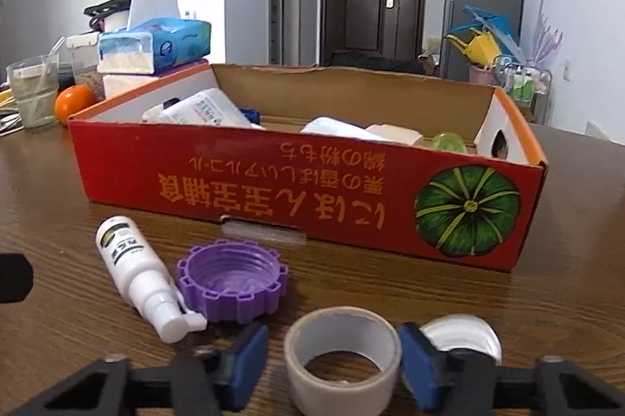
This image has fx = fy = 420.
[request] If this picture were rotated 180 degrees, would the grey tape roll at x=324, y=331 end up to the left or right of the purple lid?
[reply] left
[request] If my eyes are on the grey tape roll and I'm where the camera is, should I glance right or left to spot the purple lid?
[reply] left
